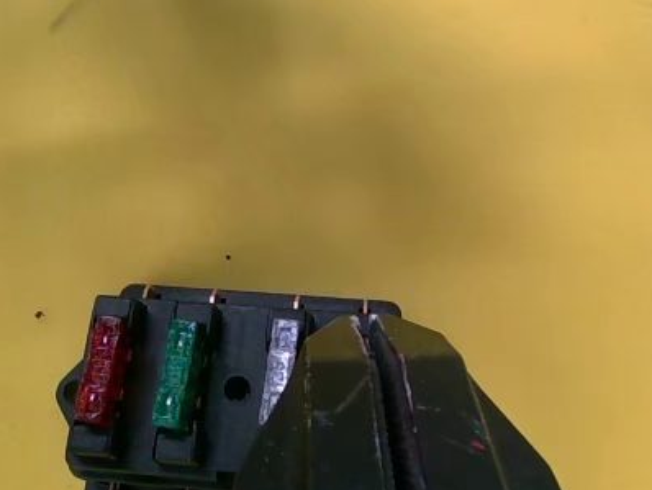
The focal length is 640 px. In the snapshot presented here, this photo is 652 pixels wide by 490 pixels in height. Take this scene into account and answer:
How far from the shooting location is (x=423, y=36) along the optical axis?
190mm

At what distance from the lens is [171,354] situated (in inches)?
5.00

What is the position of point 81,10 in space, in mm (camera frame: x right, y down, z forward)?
(-73, -70, 193)

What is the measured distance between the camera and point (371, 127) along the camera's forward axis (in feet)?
0.582

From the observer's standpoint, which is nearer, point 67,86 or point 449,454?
point 449,454

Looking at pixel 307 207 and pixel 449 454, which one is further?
pixel 307 207

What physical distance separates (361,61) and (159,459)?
12.2cm

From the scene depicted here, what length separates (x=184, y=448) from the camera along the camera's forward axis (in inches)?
4.80

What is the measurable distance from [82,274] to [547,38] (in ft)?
0.481

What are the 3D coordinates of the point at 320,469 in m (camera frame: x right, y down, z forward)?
(-0.001, 0.022, 0.061)

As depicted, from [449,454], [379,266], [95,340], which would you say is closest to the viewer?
[449,454]

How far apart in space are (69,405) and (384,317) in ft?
0.252

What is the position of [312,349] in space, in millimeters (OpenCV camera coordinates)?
(-2, 13, 79)

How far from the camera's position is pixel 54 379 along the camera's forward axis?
0.147 meters

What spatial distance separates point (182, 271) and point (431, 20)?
104mm

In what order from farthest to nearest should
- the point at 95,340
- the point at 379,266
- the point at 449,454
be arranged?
the point at 379,266 → the point at 95,340 → the point at 449,454

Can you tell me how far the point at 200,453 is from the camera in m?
0.123

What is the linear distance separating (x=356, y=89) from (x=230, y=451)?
106 mm

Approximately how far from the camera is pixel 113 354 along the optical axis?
127 mm

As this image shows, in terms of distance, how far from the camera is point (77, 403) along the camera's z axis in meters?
0.124

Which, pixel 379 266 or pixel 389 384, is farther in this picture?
pixel 379 266

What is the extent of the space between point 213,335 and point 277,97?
7.8 cm

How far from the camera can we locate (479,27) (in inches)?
7.56
